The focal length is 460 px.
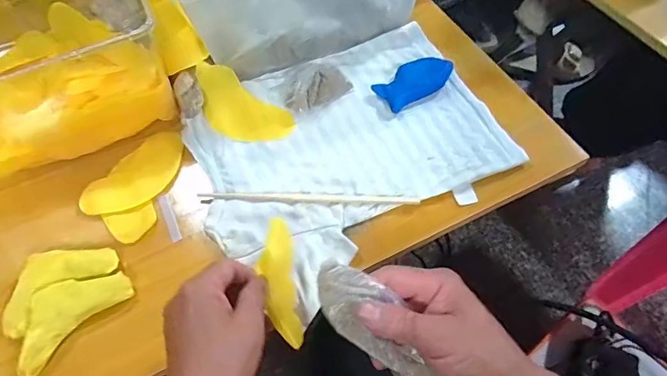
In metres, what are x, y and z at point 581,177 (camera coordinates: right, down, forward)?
(0.546, -0.023, 1.010)

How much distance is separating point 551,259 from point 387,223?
0.639m

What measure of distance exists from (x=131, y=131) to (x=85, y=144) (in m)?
0.051

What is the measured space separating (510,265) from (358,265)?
617 mm

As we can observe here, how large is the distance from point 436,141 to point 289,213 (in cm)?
17.9

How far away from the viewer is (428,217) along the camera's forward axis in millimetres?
459

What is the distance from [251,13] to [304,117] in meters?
0.154

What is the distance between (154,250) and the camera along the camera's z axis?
1.475 feet

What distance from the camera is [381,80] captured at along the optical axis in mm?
549

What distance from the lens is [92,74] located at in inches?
21.28

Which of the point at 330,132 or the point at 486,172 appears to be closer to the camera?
the point at 486,172

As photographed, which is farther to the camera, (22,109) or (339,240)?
(22,109)

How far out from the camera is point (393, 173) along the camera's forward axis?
473mm

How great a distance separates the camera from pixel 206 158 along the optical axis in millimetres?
503

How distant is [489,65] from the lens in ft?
1.833

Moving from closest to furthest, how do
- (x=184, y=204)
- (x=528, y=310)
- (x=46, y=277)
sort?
(x=46, y=277), (x=184, y=204), (x=528, y=310)

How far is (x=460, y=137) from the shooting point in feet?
1.638

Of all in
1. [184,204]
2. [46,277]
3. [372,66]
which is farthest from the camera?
[372,66]

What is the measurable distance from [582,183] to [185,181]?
87.4 cm

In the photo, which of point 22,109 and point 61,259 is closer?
point 61,259

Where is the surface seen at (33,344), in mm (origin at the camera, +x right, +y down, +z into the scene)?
(-260, 136, 397)

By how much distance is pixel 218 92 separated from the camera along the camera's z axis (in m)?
0.528

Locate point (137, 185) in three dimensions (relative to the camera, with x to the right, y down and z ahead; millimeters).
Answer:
(-212, -2, 494)
